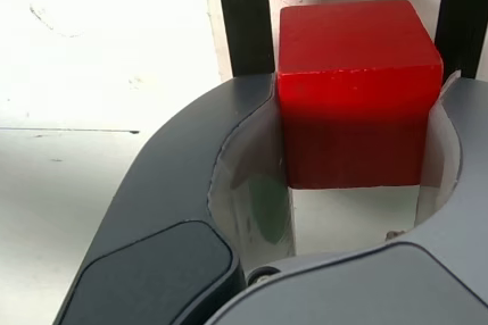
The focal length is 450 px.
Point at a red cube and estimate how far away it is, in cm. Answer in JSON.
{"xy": [361, 67], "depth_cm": 10.5}
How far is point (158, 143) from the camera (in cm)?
9.6
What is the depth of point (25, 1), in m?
0.174
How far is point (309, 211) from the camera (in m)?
0.235
